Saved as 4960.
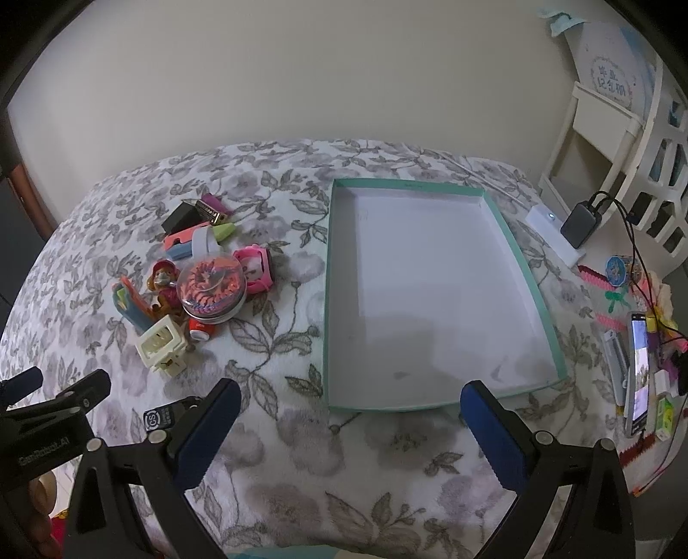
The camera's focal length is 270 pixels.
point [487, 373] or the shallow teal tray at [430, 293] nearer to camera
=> Point [487, 373] is closer to the camera.
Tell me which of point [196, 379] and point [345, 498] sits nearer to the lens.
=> Point [345, 498] sits closer.
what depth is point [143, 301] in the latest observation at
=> Its depth is about 230 mm.
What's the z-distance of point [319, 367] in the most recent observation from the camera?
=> I'd say 228 mm.
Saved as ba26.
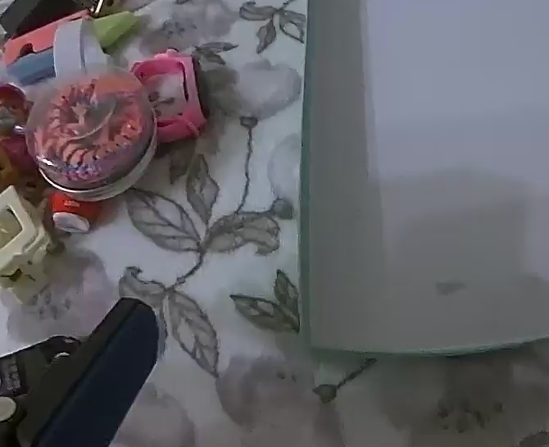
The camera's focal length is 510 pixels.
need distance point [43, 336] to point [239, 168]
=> It's about 141 mm.
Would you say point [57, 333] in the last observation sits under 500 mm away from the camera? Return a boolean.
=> true
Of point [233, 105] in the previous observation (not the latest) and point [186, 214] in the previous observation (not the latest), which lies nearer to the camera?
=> It looks like point [186, 214] in the previous observation (not the latest) is nearer.
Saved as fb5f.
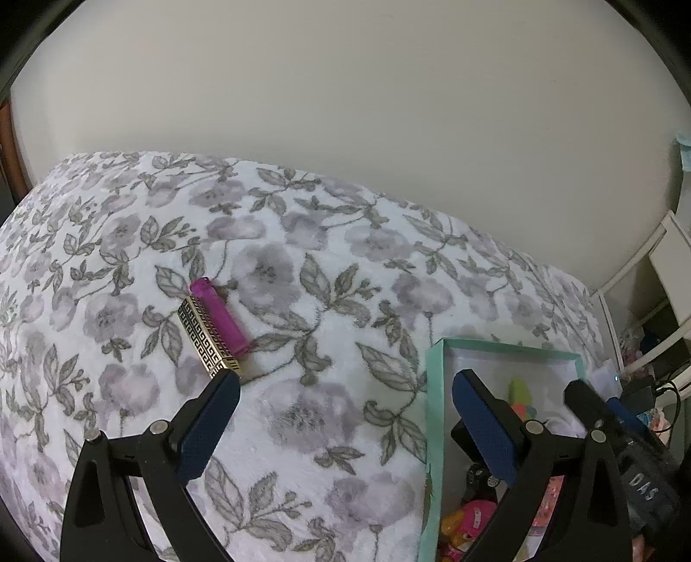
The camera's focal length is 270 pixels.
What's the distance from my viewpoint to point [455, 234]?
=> I'd estimate 337 mm.
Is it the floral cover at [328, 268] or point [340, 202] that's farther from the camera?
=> Point [340, 202], it's more distant.
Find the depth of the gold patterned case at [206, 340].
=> Its depth is about 177 mm.
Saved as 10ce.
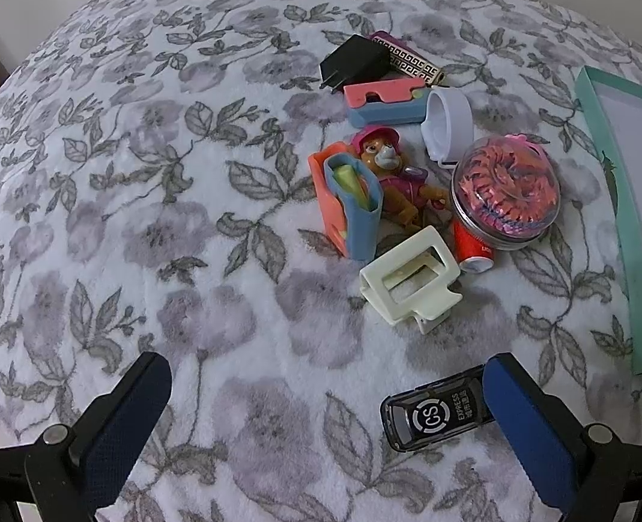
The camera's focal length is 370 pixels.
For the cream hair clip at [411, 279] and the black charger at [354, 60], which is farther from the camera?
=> Looks like the black charger.
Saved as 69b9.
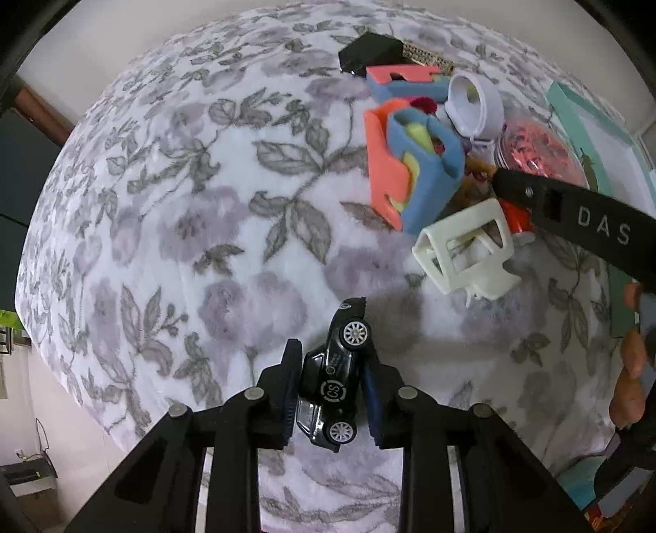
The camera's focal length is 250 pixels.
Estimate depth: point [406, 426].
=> That's 62 mm.
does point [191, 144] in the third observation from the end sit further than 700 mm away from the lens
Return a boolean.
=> false
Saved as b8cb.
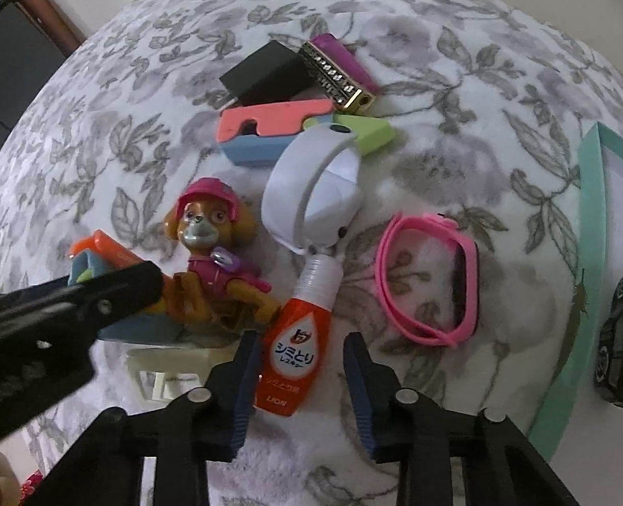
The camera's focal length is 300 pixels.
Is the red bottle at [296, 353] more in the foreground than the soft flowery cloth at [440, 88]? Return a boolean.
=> true
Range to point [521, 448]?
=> Its depth is about 52 mm.
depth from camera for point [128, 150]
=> The camera is 211 mm from point [128, 150].
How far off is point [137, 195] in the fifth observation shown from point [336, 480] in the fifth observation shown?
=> About 272 mm apart.
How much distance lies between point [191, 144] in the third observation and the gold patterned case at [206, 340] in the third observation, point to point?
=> It comes to 365 mm.
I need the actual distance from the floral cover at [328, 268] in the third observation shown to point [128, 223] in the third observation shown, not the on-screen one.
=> Looks like 262 mm.
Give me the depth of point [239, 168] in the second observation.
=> It's about 268 mm away.
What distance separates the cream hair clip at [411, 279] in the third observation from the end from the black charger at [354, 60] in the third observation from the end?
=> Roughly 196 mm in a straight line.
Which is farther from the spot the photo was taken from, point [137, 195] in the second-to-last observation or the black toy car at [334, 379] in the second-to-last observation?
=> My answer is point [137, 195] in the second-to-last observation.
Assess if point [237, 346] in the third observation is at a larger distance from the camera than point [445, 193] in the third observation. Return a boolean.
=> false
